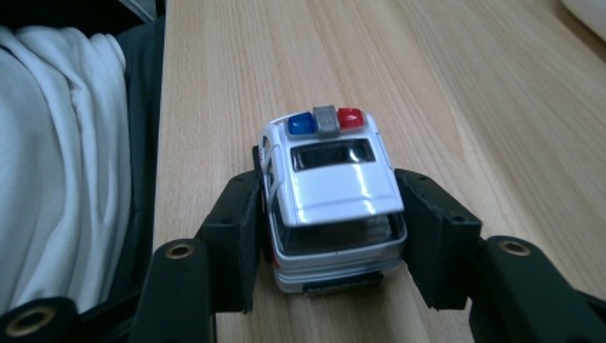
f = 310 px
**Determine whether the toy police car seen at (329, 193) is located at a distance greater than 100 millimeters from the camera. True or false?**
False.

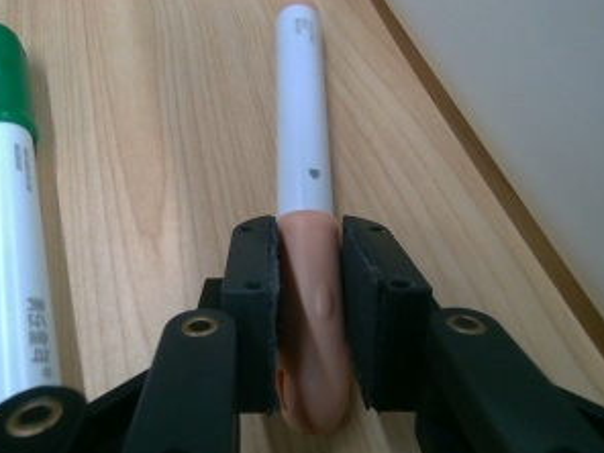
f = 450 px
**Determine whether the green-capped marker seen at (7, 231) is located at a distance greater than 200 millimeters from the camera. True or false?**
False.

